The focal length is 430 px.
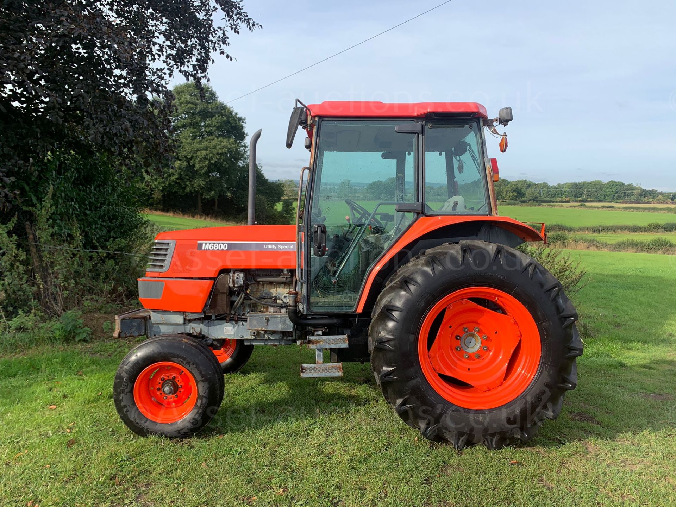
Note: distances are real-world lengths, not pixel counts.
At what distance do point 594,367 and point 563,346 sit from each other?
7.30 ft

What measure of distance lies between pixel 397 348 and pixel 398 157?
4.49 feet

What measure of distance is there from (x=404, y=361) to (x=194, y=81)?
233 inches

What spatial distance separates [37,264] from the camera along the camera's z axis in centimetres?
519

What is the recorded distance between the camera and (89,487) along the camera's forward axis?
2.40 meters

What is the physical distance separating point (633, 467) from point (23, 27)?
6.40 m

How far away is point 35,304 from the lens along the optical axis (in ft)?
16.5

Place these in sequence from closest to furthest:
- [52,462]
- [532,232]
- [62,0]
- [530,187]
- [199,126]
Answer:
[52,462] < [532,232] < [62,0] < [530,187] < [199,126]

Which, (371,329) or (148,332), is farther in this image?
(148,332)

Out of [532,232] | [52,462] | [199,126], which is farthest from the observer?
[199,126]

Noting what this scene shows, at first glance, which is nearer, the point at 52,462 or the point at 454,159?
the point at 52,462

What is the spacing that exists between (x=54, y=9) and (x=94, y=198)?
2274 mm

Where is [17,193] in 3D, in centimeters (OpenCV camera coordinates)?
(-334, -62, 454)

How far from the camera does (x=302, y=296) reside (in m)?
3.18

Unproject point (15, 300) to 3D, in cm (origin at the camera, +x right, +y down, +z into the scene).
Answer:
(-371, 54, 500)

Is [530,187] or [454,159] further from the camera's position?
[530,187]

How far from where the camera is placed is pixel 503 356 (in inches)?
118

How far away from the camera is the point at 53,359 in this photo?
4375 millimetres

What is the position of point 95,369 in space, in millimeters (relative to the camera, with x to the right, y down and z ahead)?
(-2339, 1121, 4191)

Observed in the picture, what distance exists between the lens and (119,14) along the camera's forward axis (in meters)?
5.65

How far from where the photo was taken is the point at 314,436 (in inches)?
116

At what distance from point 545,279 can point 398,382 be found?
116 centimetres

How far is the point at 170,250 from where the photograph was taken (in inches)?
134
